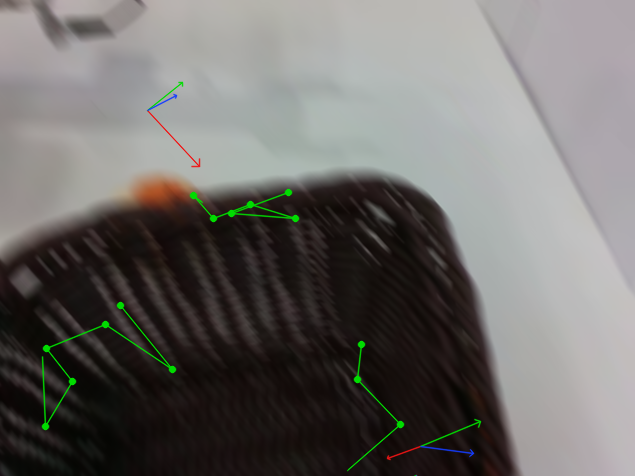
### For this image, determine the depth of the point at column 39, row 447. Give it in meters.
0.313 m from the camera.

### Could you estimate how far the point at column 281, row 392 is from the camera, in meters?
Around 0.380 m.

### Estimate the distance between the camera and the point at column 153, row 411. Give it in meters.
Roughly 0.369 m.

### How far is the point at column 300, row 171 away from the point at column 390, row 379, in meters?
Roughly 0.234 m in a straight line.

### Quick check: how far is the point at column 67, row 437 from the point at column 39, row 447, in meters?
It comes to 0.021 m.

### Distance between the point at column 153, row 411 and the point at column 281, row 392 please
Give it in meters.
Somewhere around 0.078 m.

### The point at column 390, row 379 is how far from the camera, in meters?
Looks like 0.347 m.

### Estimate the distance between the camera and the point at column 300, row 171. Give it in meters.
0.525 m from the camera.

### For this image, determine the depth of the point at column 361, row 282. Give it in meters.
About 0.356 m.

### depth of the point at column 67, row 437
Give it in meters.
The camera is 0.333 m from the point at column 67, row 437.

